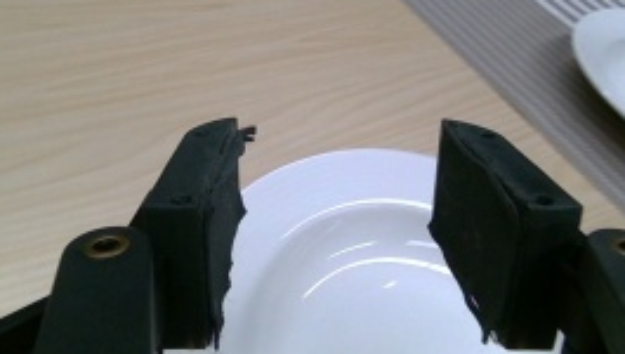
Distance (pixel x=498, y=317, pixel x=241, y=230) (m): 0.149
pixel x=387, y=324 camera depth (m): 0.243
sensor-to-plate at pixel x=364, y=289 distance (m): 0.248
